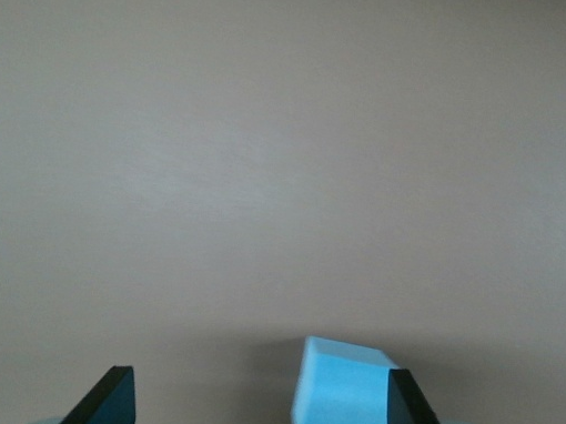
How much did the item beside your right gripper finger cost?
Can't tell from the photo.
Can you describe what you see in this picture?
A light blue block sits on a plain grayish-beige surface at the bottom of the view, next to the right one of two dark gripper fingers.
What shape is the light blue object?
Block-like, with flat faces.
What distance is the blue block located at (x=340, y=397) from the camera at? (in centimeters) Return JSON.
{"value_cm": 29.4}
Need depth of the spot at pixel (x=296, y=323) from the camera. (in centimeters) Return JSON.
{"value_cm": 34.4}
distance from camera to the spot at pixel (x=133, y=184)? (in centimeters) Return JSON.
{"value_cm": 34.6}
